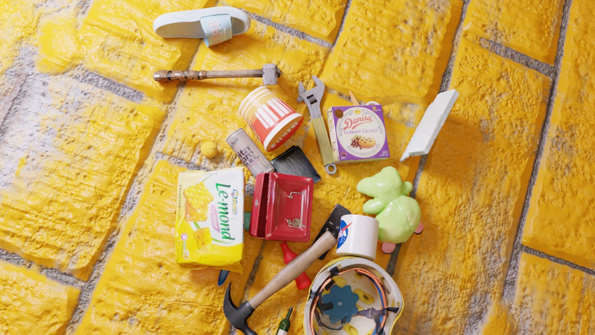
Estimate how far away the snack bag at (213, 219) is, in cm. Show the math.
Opposite edges: (210, 171), (209, 266)
Physical span: about 22.2 cm
Apparent span = sqrt((210 - 209)^2 + (266 - 171)^2) = 95 px
Focal length: about 430 px
Depth = focal length * physical span / apparent span = 430 * 22.2 / 95 = 100.5 cm
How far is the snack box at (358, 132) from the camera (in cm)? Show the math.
Opposite edges: (355, 105), (361, 161)
Physical span: about 14.8 cm
Apparent span = sqrt((361 - 355)^2 + (161 - 105)^2) = 56 px
Depth = focal length * physical span / apparent span = 430 * 14.8 / 56 = 113.6 cm
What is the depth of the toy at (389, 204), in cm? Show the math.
Opposite edges: (375, 174), (407, 240)
Physical span: about 18.4 cm
Apparent span = sqrt((407 - 375)^2 + (240 - 174)^2) = 73 px
Depth = focal length * physical span / apparent span = 430 * 18.4 / 73 = 108.4 cm
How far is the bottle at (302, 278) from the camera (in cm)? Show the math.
Opposite edges: (281, 242), (305, 288)
Physical span: about 12.4 cm
Apparent span = sqrt((305 - 281)^2 + (288 - 242)^2) = 52 px
Depth = focal length * physical span / apparent span = 430 * 12.4 / 52 = 102.5 cm
